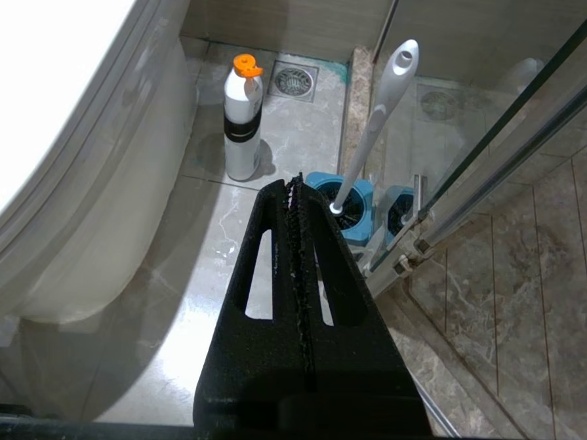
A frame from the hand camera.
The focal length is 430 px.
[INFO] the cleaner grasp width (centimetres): 6
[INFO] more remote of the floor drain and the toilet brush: floor drain
